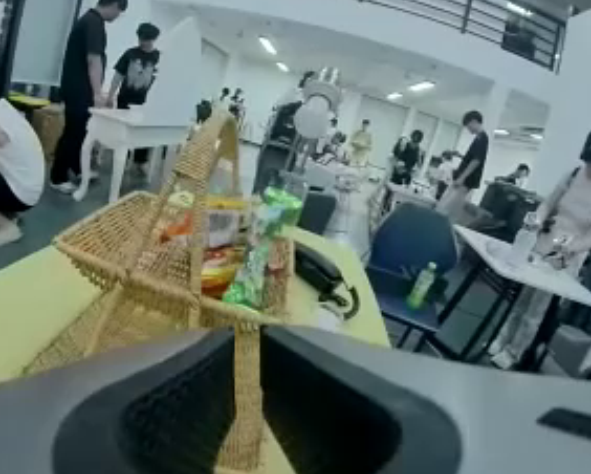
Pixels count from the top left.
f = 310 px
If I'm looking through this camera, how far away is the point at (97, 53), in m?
Roughly 1.71 m.

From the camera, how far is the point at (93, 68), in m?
Depth: 1.75 m.

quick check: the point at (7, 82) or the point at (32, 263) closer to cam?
That would be the point at (32, 263).

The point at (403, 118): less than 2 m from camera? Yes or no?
No

